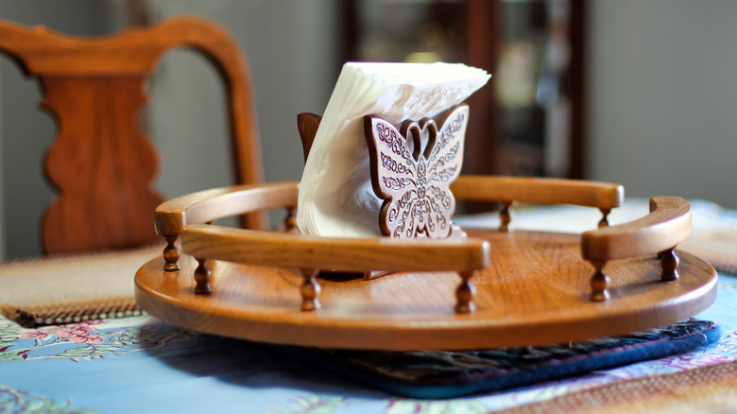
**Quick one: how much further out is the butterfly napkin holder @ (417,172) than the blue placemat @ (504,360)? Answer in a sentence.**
With the blue placemat @ (504,360) set to zero depth, the butterfly napkin holder @ (417,172) sits at 6.2 inches.

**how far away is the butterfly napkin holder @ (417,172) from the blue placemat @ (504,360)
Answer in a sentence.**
Going straight from the blue placemat @ (504,360) to the butterfly napkin holder @ (417,172) covers 8.6 inches.

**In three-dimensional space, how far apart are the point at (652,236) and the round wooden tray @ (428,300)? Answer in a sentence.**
The segment joining the point at (652,236) and the round wooden tray @ (428,300) has a length of 6.6 inches.

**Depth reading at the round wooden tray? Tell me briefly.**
The depth of the round wooden tray is 31.4 inches.

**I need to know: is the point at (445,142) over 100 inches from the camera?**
no

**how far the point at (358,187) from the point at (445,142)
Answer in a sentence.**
Measured in 3D, the distance from the point at (358,187) to the point at (445,142) is 4.2 inches.

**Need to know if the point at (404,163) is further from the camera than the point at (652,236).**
yes

